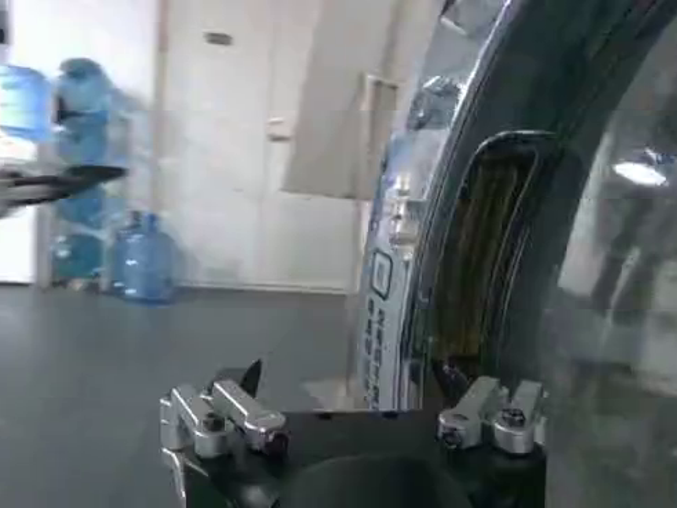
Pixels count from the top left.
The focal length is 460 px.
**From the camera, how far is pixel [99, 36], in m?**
2.285 metres

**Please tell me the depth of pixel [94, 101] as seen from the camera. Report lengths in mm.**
2133 millimetres

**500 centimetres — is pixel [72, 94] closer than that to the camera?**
yes

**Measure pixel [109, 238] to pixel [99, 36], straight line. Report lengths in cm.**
102.2 centimetres

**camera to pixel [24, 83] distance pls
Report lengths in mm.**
2130 millimetres

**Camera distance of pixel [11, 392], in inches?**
43.8 inches

